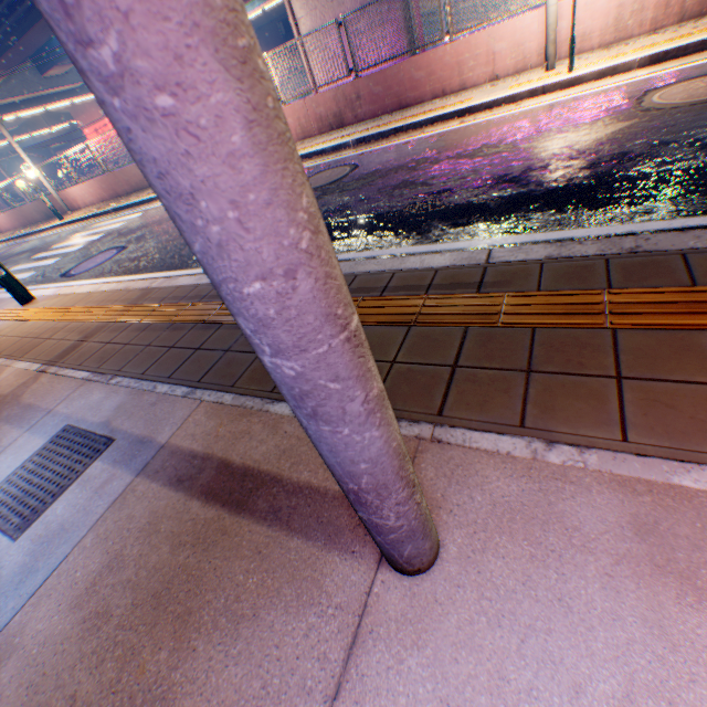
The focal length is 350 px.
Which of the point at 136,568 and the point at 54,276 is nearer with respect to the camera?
the point at 136,568

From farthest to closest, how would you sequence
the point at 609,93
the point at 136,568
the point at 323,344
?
the point at 609,93 > the point at 136,568 > the point at 323,344

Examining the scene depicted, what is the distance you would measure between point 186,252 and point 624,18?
374 inches

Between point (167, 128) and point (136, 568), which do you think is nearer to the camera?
point (167, 128)

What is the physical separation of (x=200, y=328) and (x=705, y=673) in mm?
3345

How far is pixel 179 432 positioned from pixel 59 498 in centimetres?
73

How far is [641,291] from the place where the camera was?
6.01 feet

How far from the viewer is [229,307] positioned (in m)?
0.56

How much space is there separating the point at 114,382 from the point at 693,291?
12.6 ft

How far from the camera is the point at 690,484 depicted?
44.9 inches

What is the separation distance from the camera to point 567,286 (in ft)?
6.75

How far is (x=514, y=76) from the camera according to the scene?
803cm

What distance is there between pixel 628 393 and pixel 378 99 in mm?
10650

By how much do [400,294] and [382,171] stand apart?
4.58m

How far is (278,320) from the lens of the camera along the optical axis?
0.54 meters

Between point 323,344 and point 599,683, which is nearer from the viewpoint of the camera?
point 323,344

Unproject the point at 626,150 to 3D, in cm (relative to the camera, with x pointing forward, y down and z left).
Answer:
(374, -214, -289)

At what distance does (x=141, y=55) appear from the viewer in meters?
0.35

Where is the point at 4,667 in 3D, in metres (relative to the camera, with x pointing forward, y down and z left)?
(1.38, 1.23, 1.36)

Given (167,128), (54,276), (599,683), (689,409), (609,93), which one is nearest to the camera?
(167,128)

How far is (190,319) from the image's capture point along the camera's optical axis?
3.34m

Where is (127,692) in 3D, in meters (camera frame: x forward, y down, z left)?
(1.19, 1.14, 0.76)

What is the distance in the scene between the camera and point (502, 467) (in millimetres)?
1372
